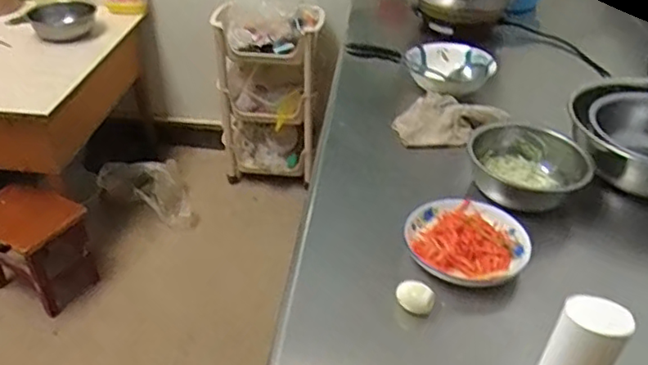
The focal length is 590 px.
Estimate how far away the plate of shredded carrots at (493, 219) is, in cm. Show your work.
Endpoints: (405, 242), (531, 242)
True size ≈ 19.5 cm
Size in the image = 531 − 405 = 126 px
Distance from the camera = focal length × true size / size in the image = 590 × 19.5 / 126 = 91.3 cm
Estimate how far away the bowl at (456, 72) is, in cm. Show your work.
Endpoints: (404, 54), (496, 73)
True size ≈ 21.9 cm
Size in the image = √((496 − 404)² + (73 − 54)²) = 94 px
Distance from the camera = focal length × true size / size in the image = 590 × 21.9 / 94 = 137.5 cm
